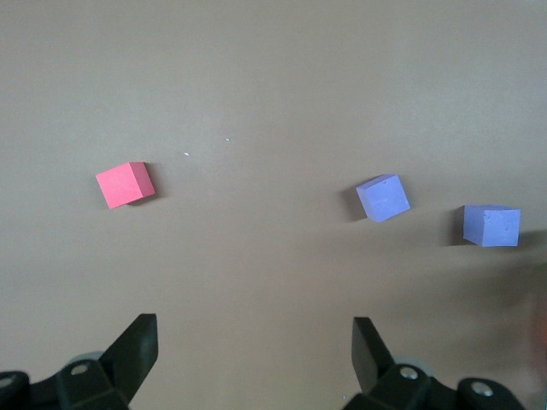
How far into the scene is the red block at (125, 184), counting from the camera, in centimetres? 53.1 centimetres.
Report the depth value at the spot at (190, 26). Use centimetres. Its depth is about 55.5 centimetres.
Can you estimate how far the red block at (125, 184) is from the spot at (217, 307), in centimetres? ~27.9 centimetres
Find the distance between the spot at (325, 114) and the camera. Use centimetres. Approximately 57.7 centimetres.
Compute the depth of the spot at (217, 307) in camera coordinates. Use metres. I'd estimate 0.624 metres.
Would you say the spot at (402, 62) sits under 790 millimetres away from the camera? Yep.
